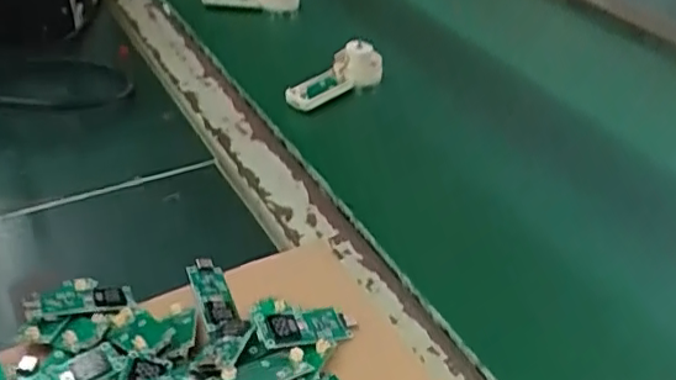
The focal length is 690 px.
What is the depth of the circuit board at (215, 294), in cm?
34.5
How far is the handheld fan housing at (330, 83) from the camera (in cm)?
54.0
